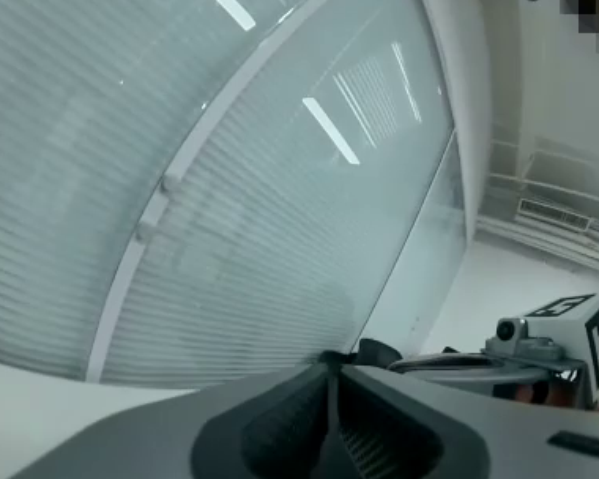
The z-distance from the camera to the surface at (336, 282) is 0.84 metres.
Of the surface at (524, 153) and the surface at (495, 360), the one sitting further away is the surface at (524, 153).
Comparing how far the surface at (330, 85) and the surface at (333, 308) are from the camera, the nearer is the surface at (330, 85).
